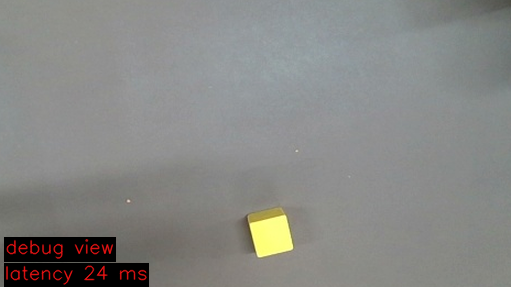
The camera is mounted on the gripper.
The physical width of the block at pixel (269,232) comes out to 5.2 cm.
